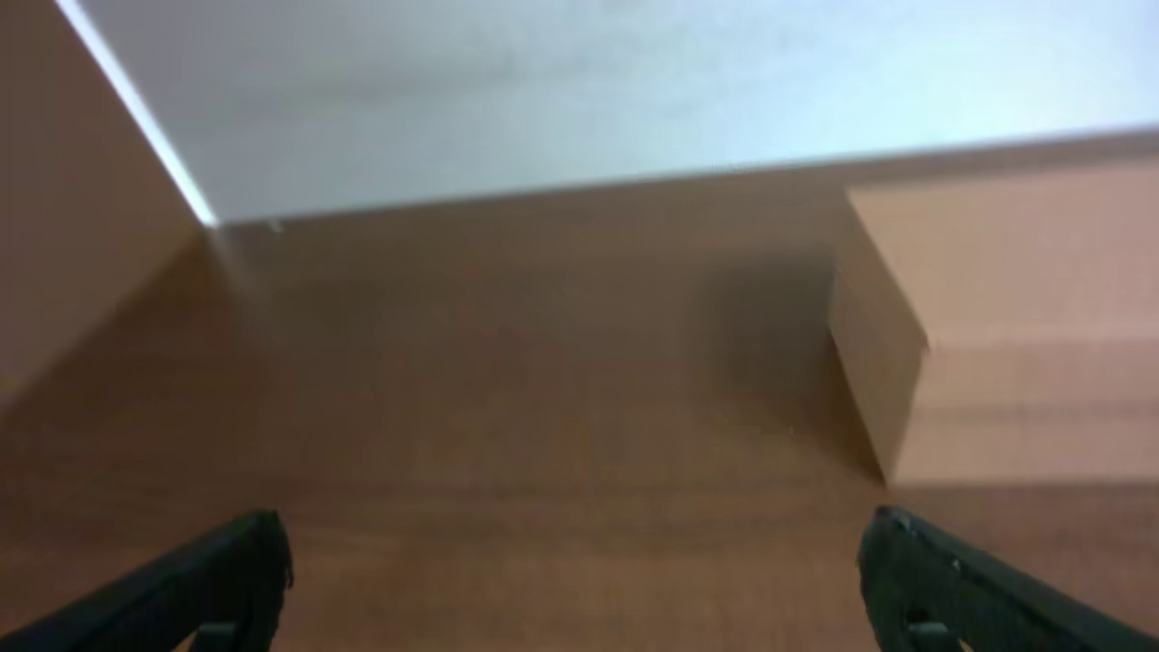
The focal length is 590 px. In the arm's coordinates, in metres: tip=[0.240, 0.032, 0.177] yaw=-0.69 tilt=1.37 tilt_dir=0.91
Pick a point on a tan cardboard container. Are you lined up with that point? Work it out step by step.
Tan cardboard container: at (996, 316)
Going straight down, the gripper lands: below the image
Offset right in the image ≈ 0.164 m
Offset up in the image ≈ 0.142 m
Image right, in the arm's axes = (cos(yaw), sin(yaw)) = (cos(-0.69), sin(-0.69)) = (0.771, -0.637)
Image up, in the arm's axes = (-sin(yaw), cos(yaw)) = (0.637, 0.771)
Move = offset right * image right + offset up * image up = 0.164 * (0.771, -0.637) + 0.142 * (0.637, 0.771) = (0.217, 0.005) m
Target = tip + move = (0.240, 0.032) + (0.217, 0.005) = (0.457, 0.037) m
Distance to move = sqrt(0.217^2 + 0.005^2) = 0.217 m
Lined up (within 0.02 m)? 0.217 >= 0.02, so no
